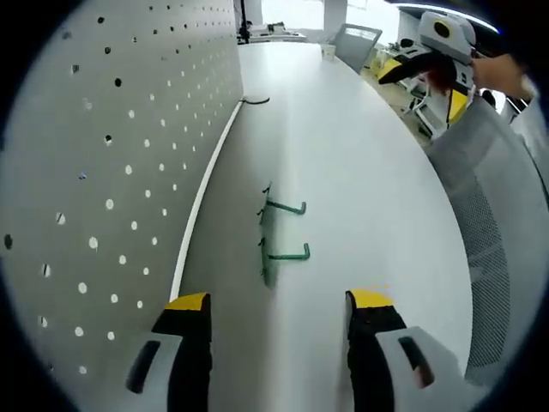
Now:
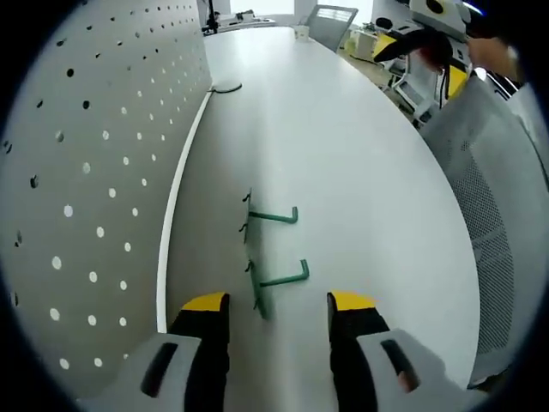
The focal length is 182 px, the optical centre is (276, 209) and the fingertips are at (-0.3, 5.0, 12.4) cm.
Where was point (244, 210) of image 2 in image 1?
[262, 199]
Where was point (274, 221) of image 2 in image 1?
[286, 210]
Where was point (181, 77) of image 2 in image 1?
[212, 79]
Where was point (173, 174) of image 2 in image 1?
[202, 175]
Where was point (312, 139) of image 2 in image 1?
[327, 149]
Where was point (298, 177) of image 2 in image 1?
[311, 178]
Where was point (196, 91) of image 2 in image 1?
[226, 95]
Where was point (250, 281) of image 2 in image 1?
[260, 253]
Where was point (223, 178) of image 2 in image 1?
[247, 174]
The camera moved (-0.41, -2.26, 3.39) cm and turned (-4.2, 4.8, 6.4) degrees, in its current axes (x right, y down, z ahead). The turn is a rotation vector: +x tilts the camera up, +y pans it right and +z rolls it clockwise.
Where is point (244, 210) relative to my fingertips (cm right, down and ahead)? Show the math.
In image 1: (262, 199)
Lens distortion: small
Corrected for the turn = (262, 199) rotated by (4.2, -4.8, -6.4) degrees = (245, 188)
Disparity in y = 188 − 210 = -22 px
Pixels from centre = 188 − 209 = -21 px
Depth = (focal length × move down − pixels from centre × move ahead) / disparity = (182 × (-2.26) − (-21) × 3.39) / (-22) = (-411.32 − (-71.19)) / (-22) = -340.13 / (-22) = 15.5 cm
Right of the camera = (x − centre x) × depth / focal length = (244 − 276) × 15.5 / 182 = -2.7 cm
Down from the camera = (y − centre y) × depth / focal length = (210 − 209) × 15.5 / 182 = 0.1 cm
Offset = (right, down, depth) − fingertips = (-2.7, 0.1, 15.5) − (-0.3, 5.0, 12.4) = (-2.4, -4.9, 3.1) cm
Is that point where the fingertips would close? no
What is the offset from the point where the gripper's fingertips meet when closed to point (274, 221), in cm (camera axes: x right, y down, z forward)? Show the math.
In image 1: (286, 210)
Lens distortion: small
Corrected for the turn = (286, 210) rotated by (4.2, -4.8, -6.4) degrees = (270, 196)
Disparity in y = 196 − 221 = -25 px
Pixels from centre = 196 − 209 = -13 px
Depth = (focal length × move down − pixels from centre × move ahead) / disparity = (182 × (-2.26) − (-13) × 3.39) / (-25) = (-411.32 − (-44.07)) / (-25) = -367.25 / (-25) = 14.7 cm
Right of the camera = (x − centre x) × depth / focal length = (274 − 276) × 14.7 / 182 = -0.2 cm
Down from the camera = (y − centre y) × depth / focal length = (221 − 209) × 14.7 / 182 = 1.0 cm
Offset = (right, down, depth) − fingertips = (-0.2, 1.0, 14.7) − (-0.3, 5.0, 12.4) = (0.1, -4.0, 2.3) cm
Is that point where the fingertips would close? no
